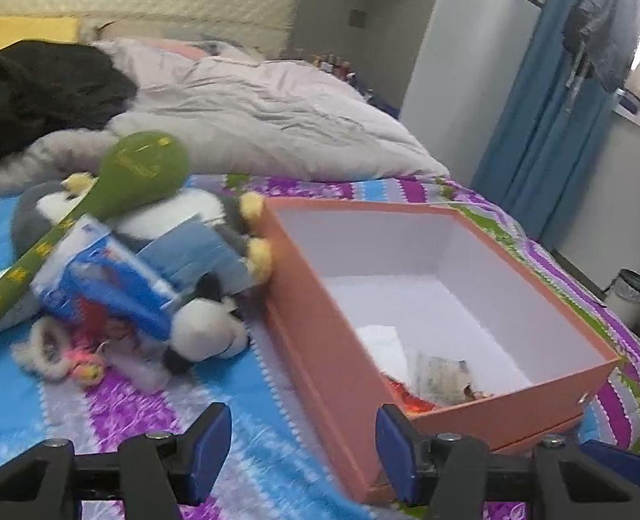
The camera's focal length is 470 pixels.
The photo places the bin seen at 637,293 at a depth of 183 cm.
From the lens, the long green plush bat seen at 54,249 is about 41 cm away.
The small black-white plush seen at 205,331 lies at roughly 41 cm from the camera.
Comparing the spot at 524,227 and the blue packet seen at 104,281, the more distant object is the spot at 524,227.
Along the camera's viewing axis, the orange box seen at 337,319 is 39 cm out.
